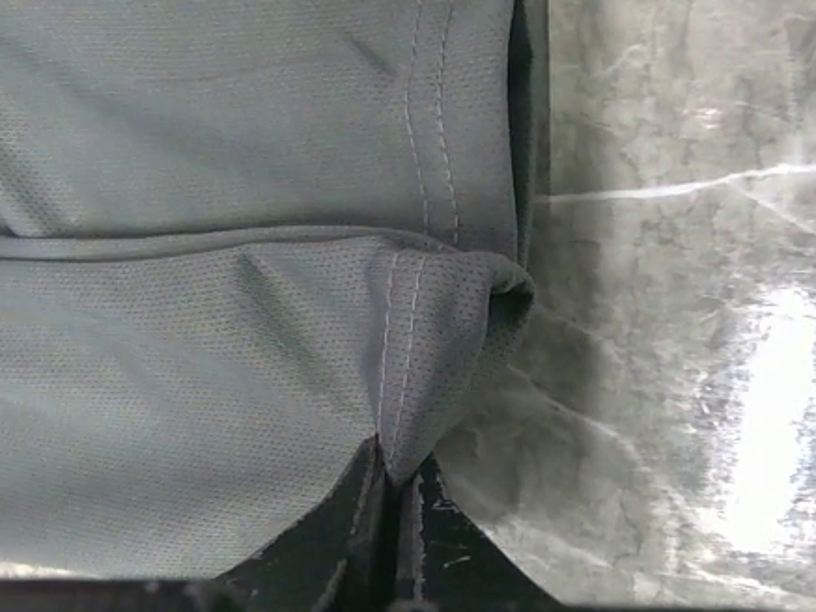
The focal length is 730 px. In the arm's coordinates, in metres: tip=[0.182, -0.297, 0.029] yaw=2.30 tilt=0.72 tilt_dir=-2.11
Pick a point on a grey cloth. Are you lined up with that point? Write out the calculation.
Grey cloth: at (183, 183)
Going straight down, the gripper lands at: (425, 438)
Offset right in the picture: about -0.057 m
Offset up in the picture: about 0.056 m
Picture right, in the arm's axes = (cos(yaw), sin(yaw)) = (cos(2.30), sin(2.30)) = (-0.666, 0.746)
Picture up, in the arm's axes = (-sin(yaw), cos(yaw)) = (-0.746, -0.666)
Move = offset right * picture right + offset up * picture up = -0.057 * (-0.666, 0.746) + 0.056 * (-0.746, -0.666) = (-0.004, -0.080) m
Target = tip + move = (0.182, -0.297) + (-0.004, -0.080) = (0.178, -0.377) m
Distance to move = sqrt((-0.004)^2 + (-0.080)^2) = 0.080 m
Lined up (within 0.02 m)? 0.080 >= 0.02, so no
